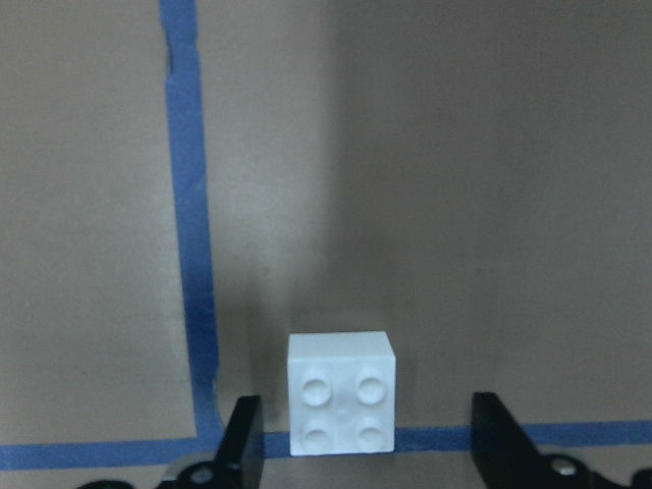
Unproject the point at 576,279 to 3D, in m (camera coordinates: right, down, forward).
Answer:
(0.082, 0.011, 0.156)

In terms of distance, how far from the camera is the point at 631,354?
0.534ft

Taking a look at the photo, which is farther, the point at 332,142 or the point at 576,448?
the point at 576,448

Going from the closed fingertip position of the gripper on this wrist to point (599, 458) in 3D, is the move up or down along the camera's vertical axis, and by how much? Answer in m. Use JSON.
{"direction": "down", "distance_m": 0.020}

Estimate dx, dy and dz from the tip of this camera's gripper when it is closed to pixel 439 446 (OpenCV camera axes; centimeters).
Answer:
(2.7, 1.4, 0.8)

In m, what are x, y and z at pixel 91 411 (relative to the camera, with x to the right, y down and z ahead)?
(-0.081, 0.056, 0.160)

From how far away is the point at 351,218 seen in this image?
0.149m

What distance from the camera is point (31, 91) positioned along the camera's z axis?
0.448 ft

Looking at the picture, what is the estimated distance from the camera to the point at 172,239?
0.148m

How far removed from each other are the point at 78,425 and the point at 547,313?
16.3cm

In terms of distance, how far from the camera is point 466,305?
0.157m

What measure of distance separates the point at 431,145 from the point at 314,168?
37 millimetres

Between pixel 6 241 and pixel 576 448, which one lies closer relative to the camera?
pixel 6 241

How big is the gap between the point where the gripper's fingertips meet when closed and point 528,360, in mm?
59

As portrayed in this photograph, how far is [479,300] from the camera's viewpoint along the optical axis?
156 mm

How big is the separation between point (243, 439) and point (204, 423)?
4.5 centimetres

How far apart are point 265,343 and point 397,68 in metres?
0.096

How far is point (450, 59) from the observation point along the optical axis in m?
0.139

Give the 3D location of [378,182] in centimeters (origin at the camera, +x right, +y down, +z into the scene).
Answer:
(1.5, -2.0, 14.6)

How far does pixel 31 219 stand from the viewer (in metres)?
0.145

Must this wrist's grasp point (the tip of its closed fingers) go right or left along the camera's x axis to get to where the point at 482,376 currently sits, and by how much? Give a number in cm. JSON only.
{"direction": "right", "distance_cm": 4.0}

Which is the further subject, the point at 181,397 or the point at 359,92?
the point at 181,397

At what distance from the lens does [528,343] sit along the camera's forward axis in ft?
0.527

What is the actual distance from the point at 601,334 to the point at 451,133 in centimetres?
8.7

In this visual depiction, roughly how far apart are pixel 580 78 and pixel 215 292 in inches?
5.13
